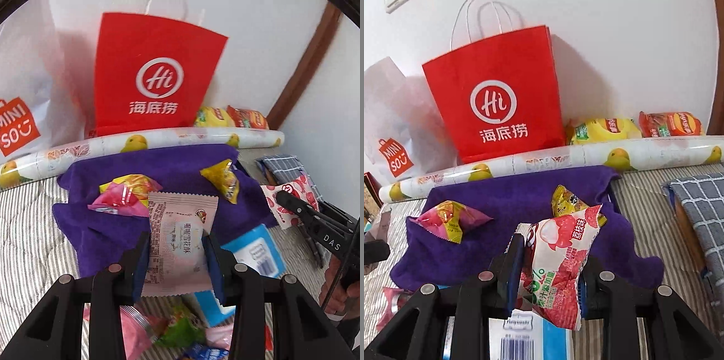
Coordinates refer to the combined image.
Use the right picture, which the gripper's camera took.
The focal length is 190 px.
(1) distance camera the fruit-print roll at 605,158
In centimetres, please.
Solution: 31.8 cm.
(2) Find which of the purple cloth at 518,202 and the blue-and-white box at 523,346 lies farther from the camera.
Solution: The purple cloth.
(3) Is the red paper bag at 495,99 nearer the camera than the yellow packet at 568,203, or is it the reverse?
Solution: The yellow packet.
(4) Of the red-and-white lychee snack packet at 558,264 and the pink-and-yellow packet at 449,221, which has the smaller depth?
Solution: The red-and-white lychee snack packet.
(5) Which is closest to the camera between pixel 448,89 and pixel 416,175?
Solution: Pixel 448,89.
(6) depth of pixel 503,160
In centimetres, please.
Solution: 33.8 cm.
